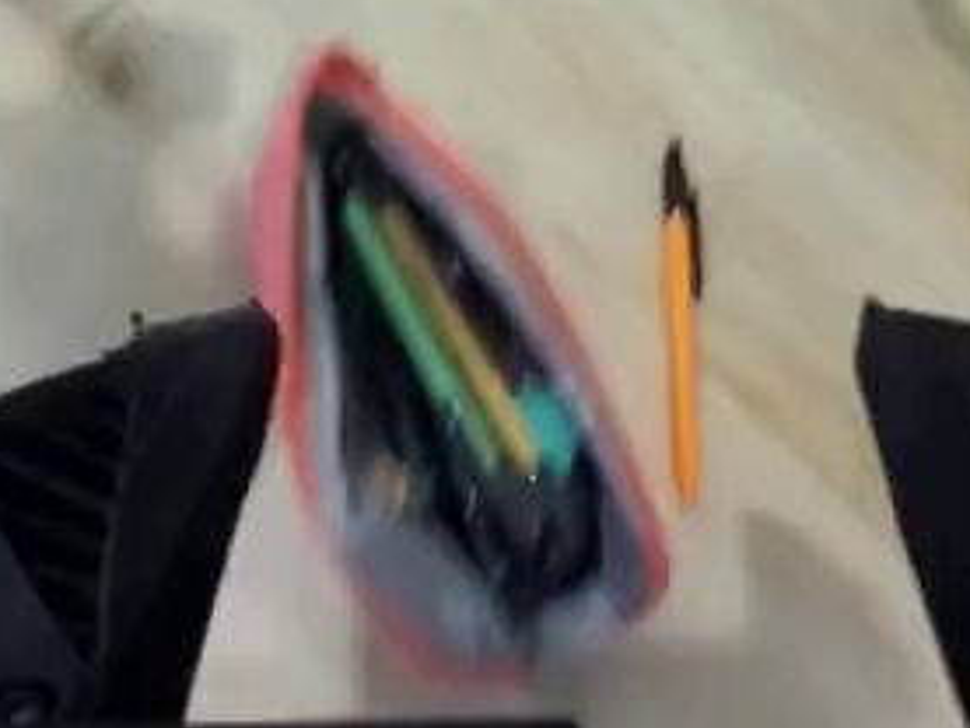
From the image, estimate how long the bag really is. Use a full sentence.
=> Judging from the image, the bag is about 22.4 centimeters long.
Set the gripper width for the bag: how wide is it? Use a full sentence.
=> To fit around the bag, the fingers should spread 10.2 centimeters.
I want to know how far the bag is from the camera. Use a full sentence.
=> The bag sits 47.1 centimeters from the camera.
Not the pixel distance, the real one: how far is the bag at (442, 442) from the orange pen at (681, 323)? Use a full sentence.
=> The 3D distance between the bag and the orange pen comes to 11.0 centimeters.
